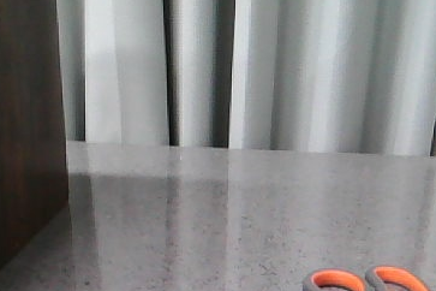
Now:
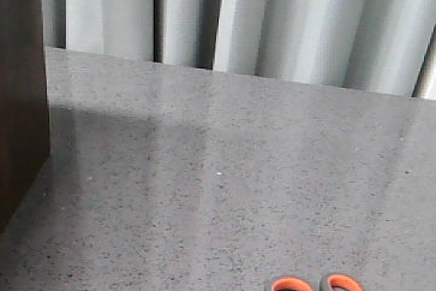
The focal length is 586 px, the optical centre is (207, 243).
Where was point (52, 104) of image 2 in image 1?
[71, 172]
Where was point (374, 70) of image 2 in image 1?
[387, 134]
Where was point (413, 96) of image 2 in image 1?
[432, 156]
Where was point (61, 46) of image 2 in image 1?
[81, 140]
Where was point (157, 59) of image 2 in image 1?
[174, 144]
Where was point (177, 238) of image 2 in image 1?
[202, 254]
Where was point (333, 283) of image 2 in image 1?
[380, 274]
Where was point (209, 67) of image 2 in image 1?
[225, 147]
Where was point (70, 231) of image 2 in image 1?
[87, 252]
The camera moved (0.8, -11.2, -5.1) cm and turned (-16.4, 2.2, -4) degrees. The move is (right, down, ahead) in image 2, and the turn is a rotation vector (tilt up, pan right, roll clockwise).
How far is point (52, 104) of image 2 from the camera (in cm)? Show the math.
Match in image 1: (71, 172)
Lens distortion: small
Without the rotation = (71, 172) rotated by (16.4, -2.2, 4) degrees = (46, -23)
Disparity in y = -23 - 104 = -127 px
Pixels from centre = -23 - 243 = -266 px
Depth = (focal length × move down - pixels from centre × move ahead) / disparity = (586 × (-11.2) - (-266) × (-5.1)) / (-127) = (-6563.2 - 1356.6) / (-127) = -7919.8 / (-127) = 62.4 cm
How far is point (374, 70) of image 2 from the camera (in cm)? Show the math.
Match in image 1: (387, 134)
Lens distortion: small
Without the rotation = (387, 134) rotated by (16.4, -2.2, 4) degrees = (393, -38)
Disparity in y = -38 - 70 = -108 px
Pixels from centre = -38 - 243 = -281 px
Depth = (focal length × move down - pixels from centre × move ahead) / disparity = (586 × (-11.2) - (-281) × (-5.1)) / (-108) = (-6563.2 - 1433.1) / (-108) = -7996.3 / (-108) = 74.0 cm
